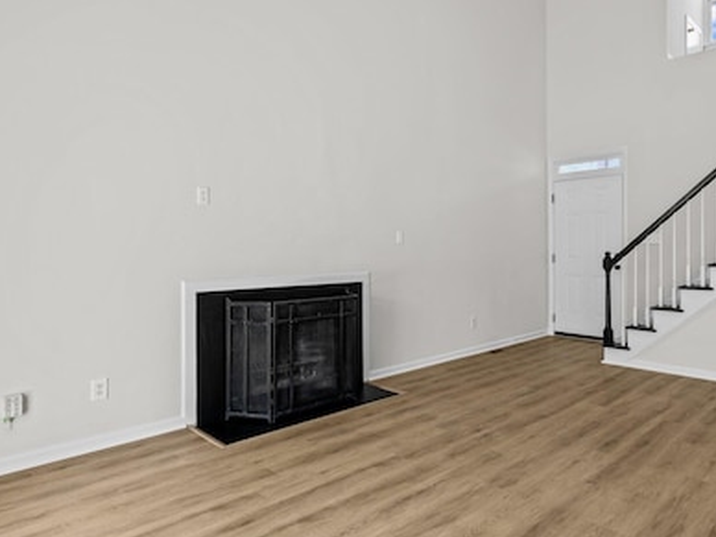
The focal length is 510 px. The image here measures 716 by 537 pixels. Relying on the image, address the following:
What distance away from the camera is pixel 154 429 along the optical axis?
3542 mm

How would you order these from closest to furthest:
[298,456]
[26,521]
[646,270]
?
[26,521] < [298,456] < [646,270]

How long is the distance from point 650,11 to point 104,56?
5.54m

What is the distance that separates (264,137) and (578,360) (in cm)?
370

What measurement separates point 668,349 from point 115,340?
14.9ft

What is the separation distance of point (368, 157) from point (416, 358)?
1975 mm

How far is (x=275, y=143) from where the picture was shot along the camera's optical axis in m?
3.99

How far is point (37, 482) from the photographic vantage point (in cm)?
295

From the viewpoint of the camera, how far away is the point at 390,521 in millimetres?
2300

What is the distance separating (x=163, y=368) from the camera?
357 centimetres

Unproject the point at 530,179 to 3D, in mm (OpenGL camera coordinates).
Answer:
(2188, 1117, -6183)

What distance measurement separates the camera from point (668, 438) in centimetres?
302

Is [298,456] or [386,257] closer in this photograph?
[298,456]

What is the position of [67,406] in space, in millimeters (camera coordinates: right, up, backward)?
(-1671, -805, -3255)

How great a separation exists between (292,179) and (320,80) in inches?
34.4

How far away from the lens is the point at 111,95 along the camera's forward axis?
10.8 feet

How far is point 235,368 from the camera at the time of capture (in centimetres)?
373

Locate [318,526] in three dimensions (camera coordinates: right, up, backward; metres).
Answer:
(-0.16, -1.13, -2.30)

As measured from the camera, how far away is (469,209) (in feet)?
17.9

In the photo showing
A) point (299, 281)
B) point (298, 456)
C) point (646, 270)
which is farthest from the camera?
point (646, 270)

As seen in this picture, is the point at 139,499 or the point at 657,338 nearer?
the point at 139,499

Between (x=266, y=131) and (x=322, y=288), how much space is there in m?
1.27

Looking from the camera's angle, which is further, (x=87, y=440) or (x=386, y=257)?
(x=386, y=257)
